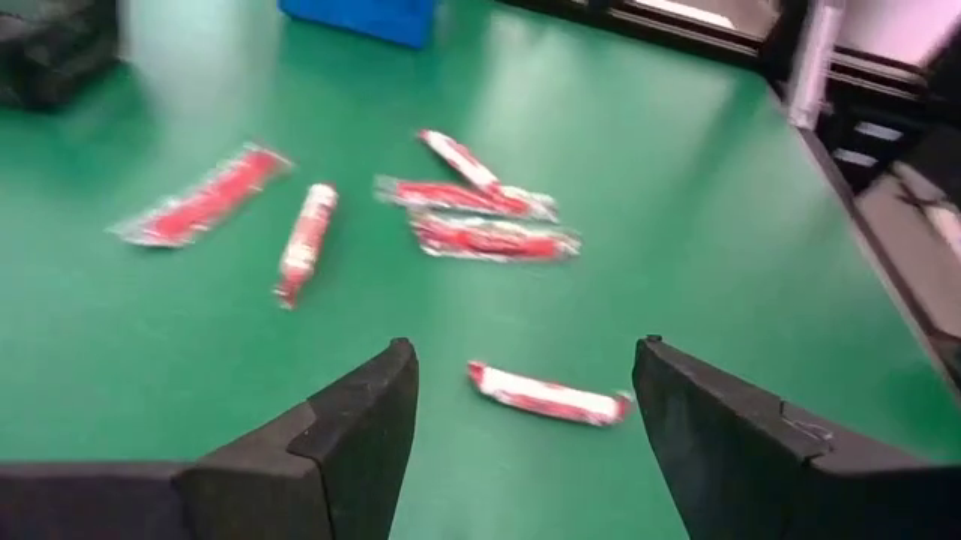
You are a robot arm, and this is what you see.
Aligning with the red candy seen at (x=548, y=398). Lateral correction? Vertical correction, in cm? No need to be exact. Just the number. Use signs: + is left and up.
[-2, -7]

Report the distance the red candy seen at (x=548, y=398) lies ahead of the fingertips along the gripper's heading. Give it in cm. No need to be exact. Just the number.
9

